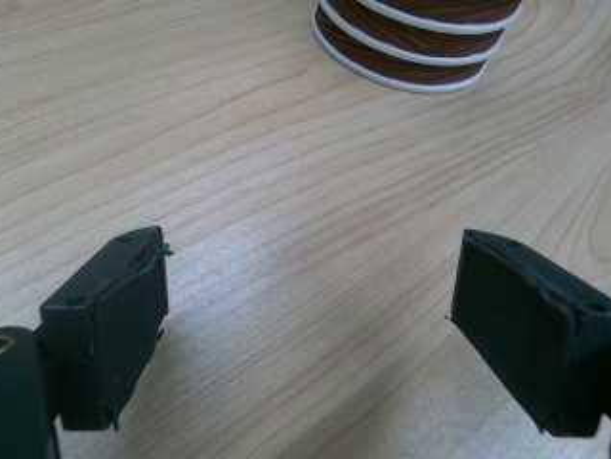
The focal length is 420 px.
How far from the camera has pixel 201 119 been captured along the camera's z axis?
6.03 inches

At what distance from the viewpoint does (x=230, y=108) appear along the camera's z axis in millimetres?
160

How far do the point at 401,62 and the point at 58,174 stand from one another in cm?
14.1

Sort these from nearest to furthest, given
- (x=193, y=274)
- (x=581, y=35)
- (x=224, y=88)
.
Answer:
(x=193, y=274) < (x=224, y=88) < (x=581, y=35)

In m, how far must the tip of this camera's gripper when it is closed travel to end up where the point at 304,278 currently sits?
0.012

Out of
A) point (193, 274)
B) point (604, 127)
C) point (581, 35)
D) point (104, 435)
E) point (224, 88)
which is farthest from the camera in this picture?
point (581, 35)

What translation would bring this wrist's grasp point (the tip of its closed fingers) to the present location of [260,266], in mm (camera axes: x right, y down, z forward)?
(-13, 3, 9)

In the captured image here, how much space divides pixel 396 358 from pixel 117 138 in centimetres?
11.5

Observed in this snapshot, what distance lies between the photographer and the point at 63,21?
171mm

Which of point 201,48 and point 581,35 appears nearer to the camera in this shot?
point 201,48

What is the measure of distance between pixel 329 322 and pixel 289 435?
31 mm

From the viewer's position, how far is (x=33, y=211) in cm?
11.7

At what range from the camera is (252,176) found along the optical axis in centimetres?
14.2

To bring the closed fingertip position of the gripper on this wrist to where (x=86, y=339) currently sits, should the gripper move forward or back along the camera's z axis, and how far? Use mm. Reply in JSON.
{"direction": "back", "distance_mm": 55}

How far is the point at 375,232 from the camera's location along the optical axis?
0.139 metres

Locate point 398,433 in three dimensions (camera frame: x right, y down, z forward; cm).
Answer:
(2.2, 5.0, 10.4)

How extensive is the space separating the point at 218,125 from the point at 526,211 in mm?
117

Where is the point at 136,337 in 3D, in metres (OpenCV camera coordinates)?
(-0.031, 0.020, 0.074)

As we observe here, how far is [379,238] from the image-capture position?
13.8cm

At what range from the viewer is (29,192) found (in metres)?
0.121

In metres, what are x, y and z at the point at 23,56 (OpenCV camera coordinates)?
(-0.112, -0.069, 0.154)

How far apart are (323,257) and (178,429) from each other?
6.3 centimetres

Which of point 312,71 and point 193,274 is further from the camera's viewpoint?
point 312,71

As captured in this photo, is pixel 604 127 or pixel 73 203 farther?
pixel 604 127

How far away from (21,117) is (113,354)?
0.116 meters

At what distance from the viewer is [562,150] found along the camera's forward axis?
0.606 ft

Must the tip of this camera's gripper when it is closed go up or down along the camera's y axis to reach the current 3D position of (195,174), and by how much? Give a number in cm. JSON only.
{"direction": "up", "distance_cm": 2.6}
